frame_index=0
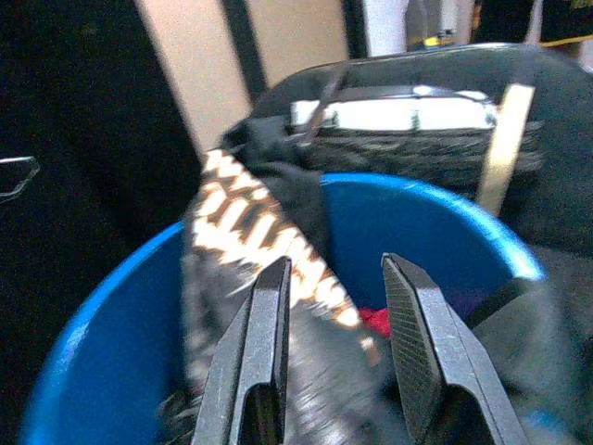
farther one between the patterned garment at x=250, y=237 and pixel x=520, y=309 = patterned garment at x=250, y=237
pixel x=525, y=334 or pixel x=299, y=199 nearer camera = pixel x=525, y=334
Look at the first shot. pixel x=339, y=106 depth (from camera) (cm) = 39.3
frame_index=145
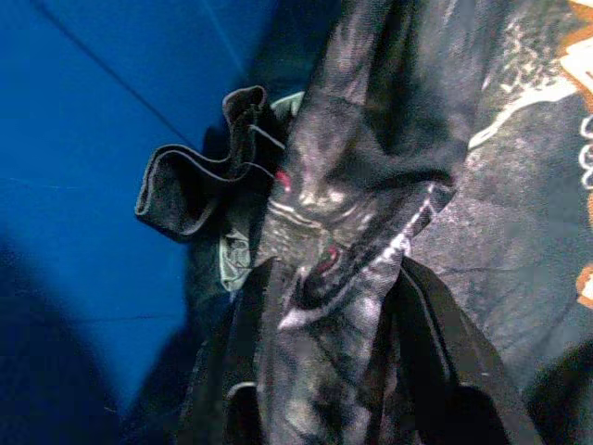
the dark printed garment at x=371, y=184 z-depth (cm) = 11.5
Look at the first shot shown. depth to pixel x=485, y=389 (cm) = 6.6
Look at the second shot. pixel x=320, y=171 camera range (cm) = 11.9
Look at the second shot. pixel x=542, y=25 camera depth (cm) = 13.4
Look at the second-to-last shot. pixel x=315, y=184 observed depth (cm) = 34.7
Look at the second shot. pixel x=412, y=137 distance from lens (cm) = 10.9
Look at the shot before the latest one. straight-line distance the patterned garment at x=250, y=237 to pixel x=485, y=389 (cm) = 26.8
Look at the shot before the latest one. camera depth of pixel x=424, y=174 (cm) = 33.4
